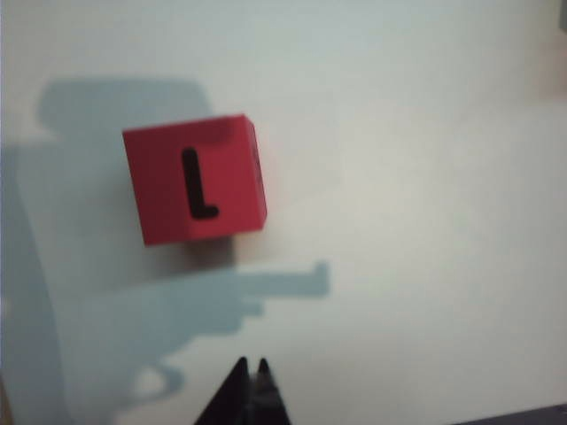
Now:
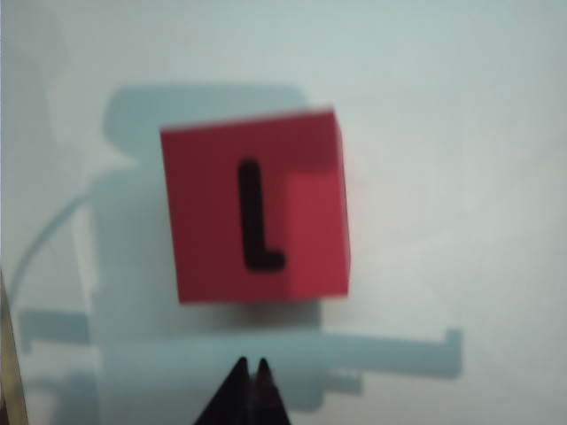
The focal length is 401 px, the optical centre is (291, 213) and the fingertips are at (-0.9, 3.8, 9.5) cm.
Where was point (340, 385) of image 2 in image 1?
[250, 309]
